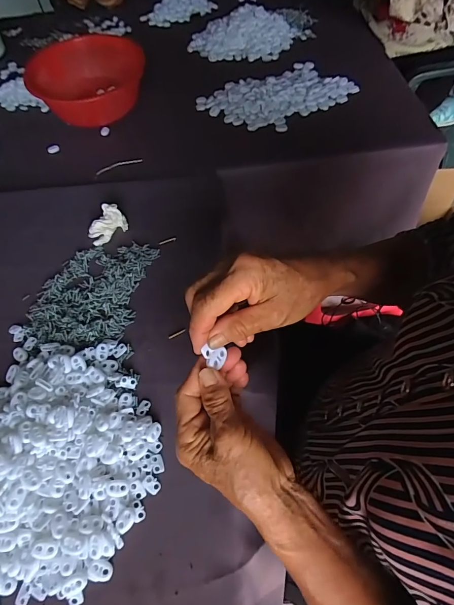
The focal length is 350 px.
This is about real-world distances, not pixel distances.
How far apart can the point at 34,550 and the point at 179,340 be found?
0.248 metres

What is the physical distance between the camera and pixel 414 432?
0.209 meters

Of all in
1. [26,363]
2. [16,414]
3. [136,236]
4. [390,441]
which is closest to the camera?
[390,441]

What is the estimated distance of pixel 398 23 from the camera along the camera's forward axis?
0.813 meters

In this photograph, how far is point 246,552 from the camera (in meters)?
0.316

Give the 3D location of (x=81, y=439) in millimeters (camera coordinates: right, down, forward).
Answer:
(-152, 144, 353)

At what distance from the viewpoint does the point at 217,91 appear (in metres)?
0.771

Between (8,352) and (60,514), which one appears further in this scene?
(8,352)

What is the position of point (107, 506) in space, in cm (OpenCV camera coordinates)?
(-11.6, 19.9, 32.5)

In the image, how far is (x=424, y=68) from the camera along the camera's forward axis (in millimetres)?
801

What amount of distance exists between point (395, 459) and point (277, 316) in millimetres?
117

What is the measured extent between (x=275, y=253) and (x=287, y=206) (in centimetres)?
10.5

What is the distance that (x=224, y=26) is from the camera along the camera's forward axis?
898 millimetres

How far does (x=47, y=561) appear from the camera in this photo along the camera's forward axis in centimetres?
29.7

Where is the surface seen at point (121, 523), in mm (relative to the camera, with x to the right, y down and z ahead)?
(-100, 210, 318)

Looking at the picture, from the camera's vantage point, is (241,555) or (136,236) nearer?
(241,555)

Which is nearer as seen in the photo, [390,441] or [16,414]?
[390,441]

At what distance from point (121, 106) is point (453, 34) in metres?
0.727

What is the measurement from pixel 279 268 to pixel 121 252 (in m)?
0.337

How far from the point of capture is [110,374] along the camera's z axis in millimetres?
407

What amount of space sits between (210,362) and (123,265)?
281 mm

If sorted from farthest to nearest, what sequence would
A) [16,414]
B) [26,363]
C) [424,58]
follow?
[424,58] → [26,363] → [16,414]

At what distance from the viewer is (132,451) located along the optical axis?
35.4 cm
